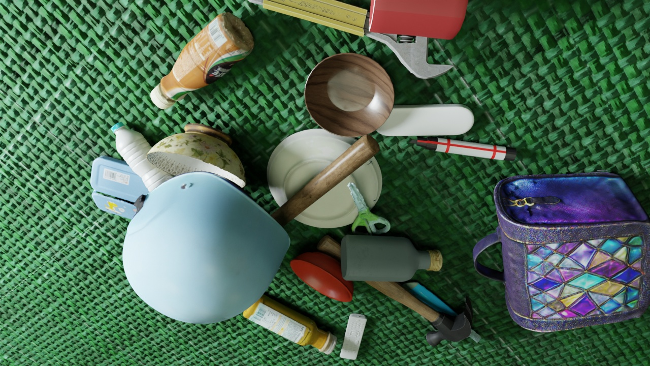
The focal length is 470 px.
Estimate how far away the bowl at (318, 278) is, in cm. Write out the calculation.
Opposite edges: (293, 259), (352, 298)
True size ~ 12.2 cm
Size in pixels = sqrt((352 - 293)**2 + (298 - 259)**2) = 71 px
Distance = focal length * true size / size in pixels = 470 * 12.2 / 71 = 80.8 cm
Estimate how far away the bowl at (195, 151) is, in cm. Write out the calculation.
Opposite edges: (146, 155), (245, 172)
True size ~ 14.5 cm
Size in pixels = sqrt((245 - 146)**2 + (172 - 155)**2) = 100 px
Distance = focal length * true size / size in pixels = 470 * 14.5 / 100 = 68.2 cm
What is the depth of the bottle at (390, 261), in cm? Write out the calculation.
Opposite edges: (340, 257), (442, 261)
True size ~ 16.5 cm
Size in pixels = sqrt((442 - 340)**2 + (261 - 257)**2) = 102 px
Distance = focal length * true size / size in pixels = 470 * 16.5 / 102 = 76.0 cm
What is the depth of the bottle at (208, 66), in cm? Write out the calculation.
Opposite edges: (153, 102), (245, 24)
True size ~ 16.1 cm
Size in pixels = sqrt((245 - 153)**2 + (102 - 24)**2) = 121 px
Distance = focal length * true size / size in pixels = 470 * 16.1 / 121 = 62.5 cm
